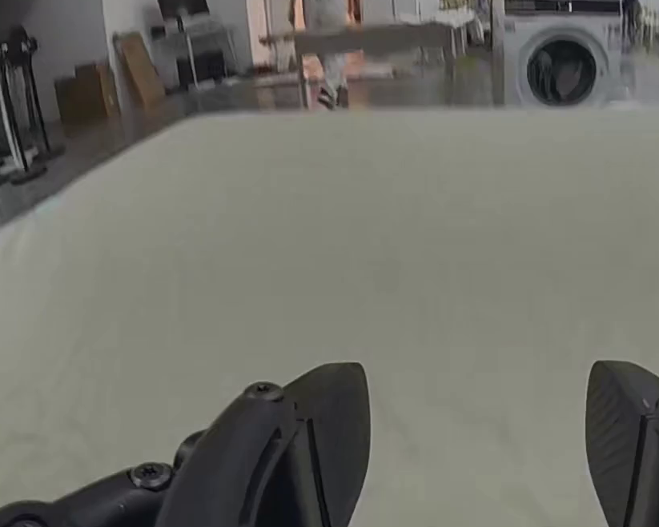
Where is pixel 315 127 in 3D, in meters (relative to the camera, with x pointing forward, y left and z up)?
(0.976, 0.039, 0.294)

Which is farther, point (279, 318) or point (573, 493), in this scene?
point (279, 318)

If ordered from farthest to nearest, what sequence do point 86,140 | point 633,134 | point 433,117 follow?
point 86,140 > point 433,117 > point 633,134

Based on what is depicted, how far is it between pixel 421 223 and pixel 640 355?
30.3cm

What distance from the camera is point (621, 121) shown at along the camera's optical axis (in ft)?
2.50

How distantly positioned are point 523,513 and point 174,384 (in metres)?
0.28

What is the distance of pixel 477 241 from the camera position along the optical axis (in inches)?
18.80

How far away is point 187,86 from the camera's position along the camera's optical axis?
5656mm

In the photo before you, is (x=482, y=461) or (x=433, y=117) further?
(x=433, y=117)

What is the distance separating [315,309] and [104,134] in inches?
175.76

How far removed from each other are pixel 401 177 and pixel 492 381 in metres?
0.41

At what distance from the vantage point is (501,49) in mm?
1845

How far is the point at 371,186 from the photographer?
65.3 centimetres

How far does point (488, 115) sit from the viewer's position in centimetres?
90.1

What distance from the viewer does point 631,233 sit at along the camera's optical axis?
424 mm

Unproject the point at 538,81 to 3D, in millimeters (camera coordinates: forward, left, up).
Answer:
(1896, -988, 879)

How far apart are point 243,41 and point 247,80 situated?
2.724ft

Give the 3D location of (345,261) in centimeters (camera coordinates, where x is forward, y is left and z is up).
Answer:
(49.4, -1.7, 0.2)

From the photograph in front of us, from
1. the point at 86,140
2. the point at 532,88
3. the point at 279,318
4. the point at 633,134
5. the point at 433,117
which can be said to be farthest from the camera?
the point at 86,140

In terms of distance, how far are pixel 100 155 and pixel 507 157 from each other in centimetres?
361.3

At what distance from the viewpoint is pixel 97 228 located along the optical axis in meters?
0.65

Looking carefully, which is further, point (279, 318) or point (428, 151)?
point (428, 151)

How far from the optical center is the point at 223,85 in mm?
5749
